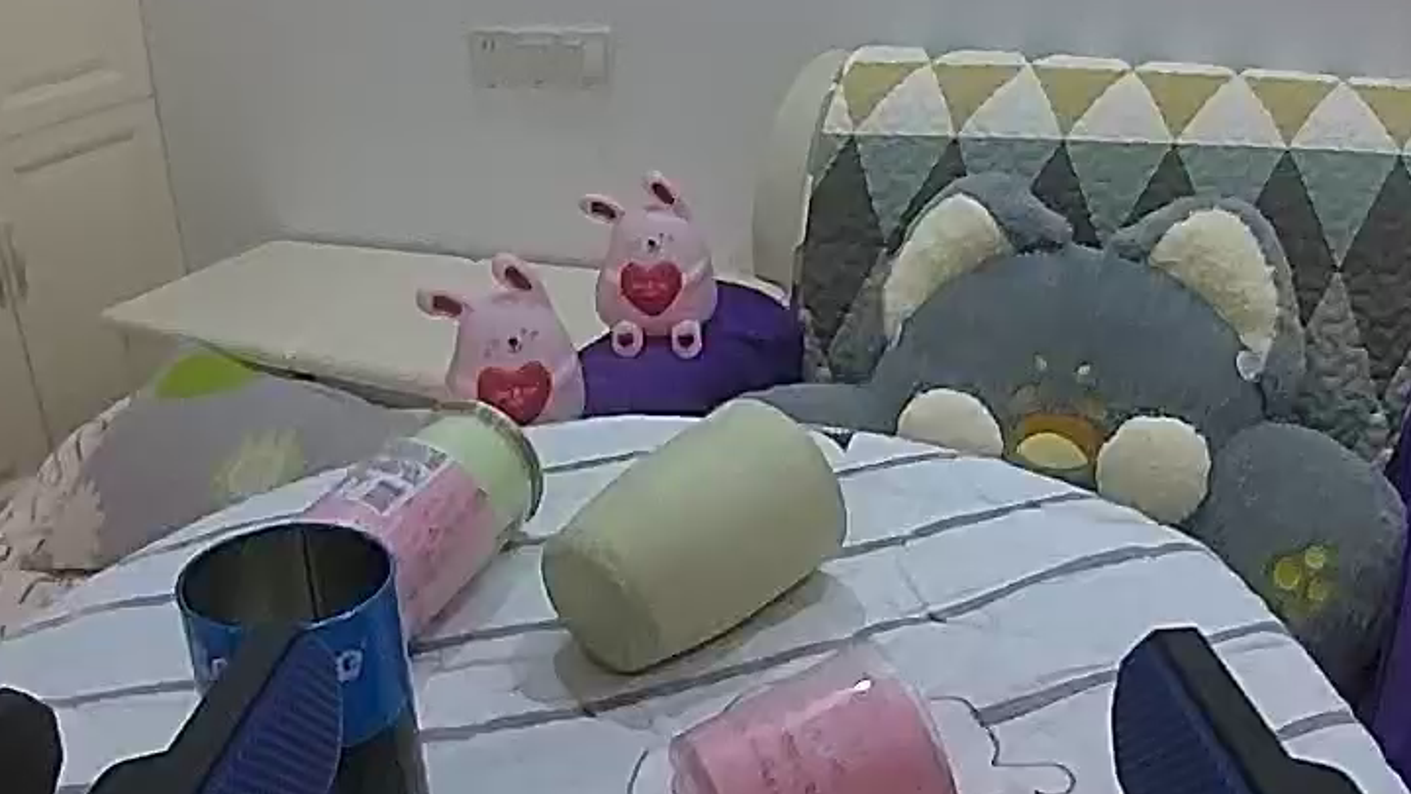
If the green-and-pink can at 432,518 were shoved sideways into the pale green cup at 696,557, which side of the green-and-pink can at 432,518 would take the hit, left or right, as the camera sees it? right
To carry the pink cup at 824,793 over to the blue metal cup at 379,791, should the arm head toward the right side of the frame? no
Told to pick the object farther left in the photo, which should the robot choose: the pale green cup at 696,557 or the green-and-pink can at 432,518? the green-and-pink can
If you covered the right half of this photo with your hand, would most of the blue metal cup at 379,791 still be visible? yes
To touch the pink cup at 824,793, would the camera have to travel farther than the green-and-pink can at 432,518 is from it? no
